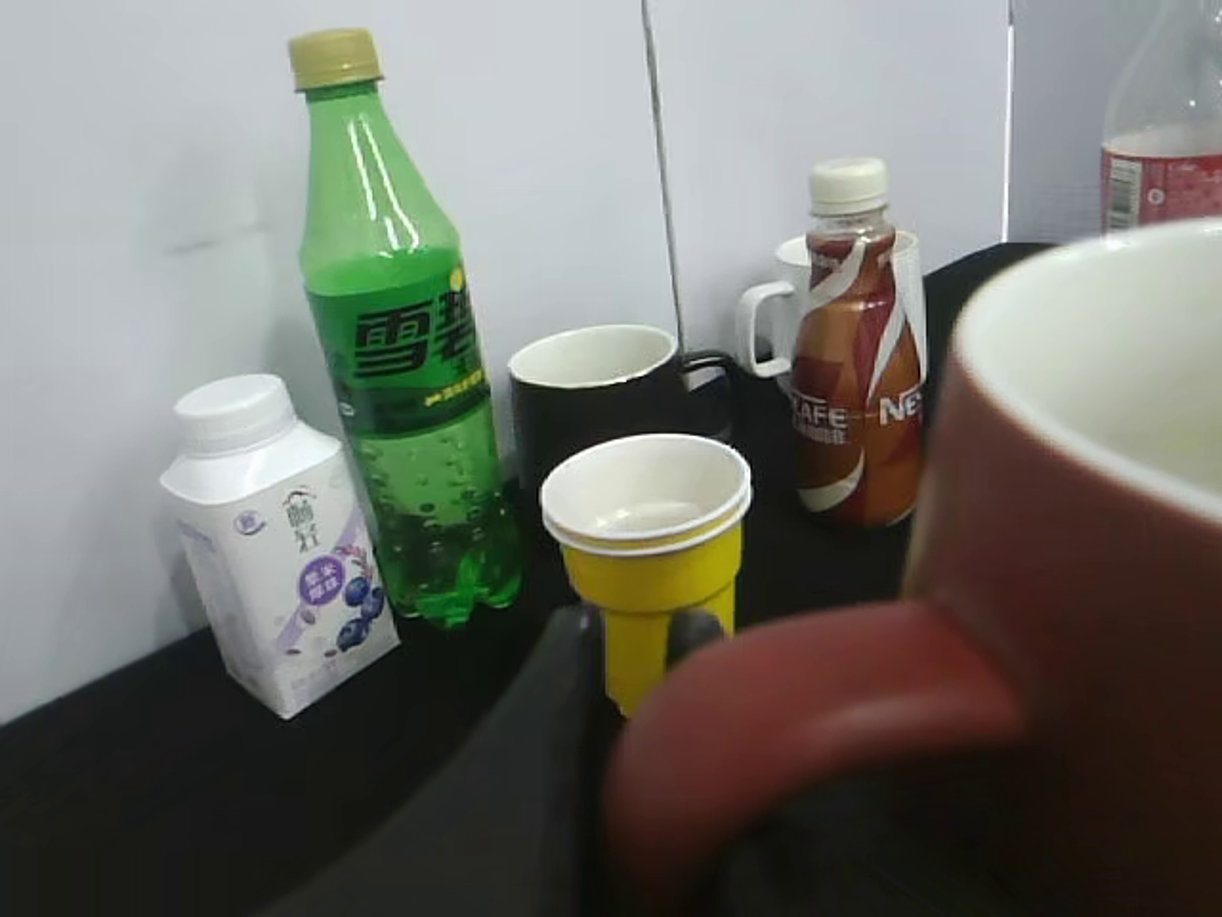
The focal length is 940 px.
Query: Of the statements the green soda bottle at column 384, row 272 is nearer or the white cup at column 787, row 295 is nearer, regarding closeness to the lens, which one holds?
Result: the green soda bottle is nearer
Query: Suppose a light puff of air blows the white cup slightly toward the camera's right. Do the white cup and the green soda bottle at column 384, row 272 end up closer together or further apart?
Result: further apart
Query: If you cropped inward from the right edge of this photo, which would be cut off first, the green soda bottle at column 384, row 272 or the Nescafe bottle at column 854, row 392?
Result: the Nescafe bottle
